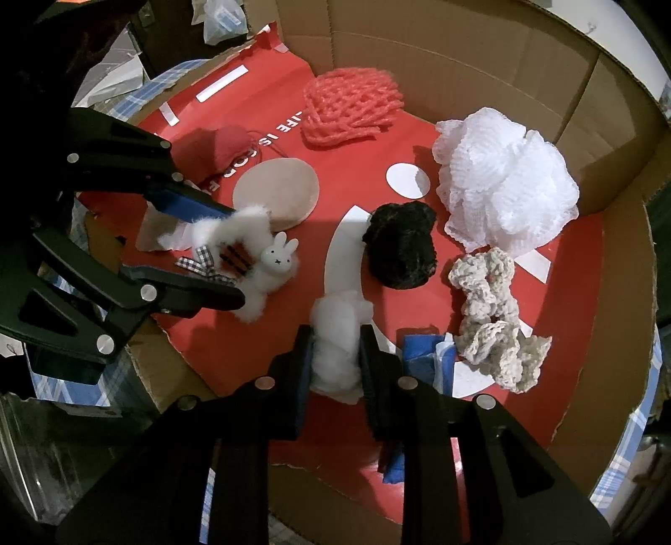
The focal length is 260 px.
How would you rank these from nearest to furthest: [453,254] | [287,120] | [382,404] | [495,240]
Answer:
1. [382,404]
2. [495,240]
3. [453,254]
4. [287,120]

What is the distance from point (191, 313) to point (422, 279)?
110 mm

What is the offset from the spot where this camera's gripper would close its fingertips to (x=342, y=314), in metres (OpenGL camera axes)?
(0.003, 0.016, 0.017)

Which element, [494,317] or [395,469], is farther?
[494,317]

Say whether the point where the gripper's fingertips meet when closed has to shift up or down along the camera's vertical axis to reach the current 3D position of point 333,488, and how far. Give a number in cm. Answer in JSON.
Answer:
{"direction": "down", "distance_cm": 7.0}

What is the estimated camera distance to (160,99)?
150mm

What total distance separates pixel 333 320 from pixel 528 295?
0.125 meters

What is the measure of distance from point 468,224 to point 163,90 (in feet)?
0.840

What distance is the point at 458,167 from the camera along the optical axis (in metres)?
0.116

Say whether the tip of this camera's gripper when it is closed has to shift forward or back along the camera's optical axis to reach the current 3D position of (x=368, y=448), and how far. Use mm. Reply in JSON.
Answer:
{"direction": "back", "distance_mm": 25}

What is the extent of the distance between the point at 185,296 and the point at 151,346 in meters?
0.044

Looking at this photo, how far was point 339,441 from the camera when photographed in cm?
10.6

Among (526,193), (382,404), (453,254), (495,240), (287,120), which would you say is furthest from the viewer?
(287,120)

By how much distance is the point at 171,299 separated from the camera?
91mm

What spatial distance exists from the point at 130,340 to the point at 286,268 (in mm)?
92

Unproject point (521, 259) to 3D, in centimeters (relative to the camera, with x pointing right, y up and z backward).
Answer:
(12.5, 0.5, -13.9)

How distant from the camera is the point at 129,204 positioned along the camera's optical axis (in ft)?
0.533

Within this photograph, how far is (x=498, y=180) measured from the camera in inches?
4.07

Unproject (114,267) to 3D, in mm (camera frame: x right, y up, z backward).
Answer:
(-148, 0, -129)

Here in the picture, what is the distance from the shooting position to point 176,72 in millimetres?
338

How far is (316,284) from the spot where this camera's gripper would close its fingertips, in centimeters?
3.1

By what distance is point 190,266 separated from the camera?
0.427ft

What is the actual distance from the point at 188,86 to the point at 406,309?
25.2 cm

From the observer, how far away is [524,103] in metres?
0.116

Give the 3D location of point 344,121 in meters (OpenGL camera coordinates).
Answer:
(0.008, 0.098, -0.154)

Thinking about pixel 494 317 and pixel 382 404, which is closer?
pixel 382 404

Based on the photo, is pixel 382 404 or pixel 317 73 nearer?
pixel 382 404
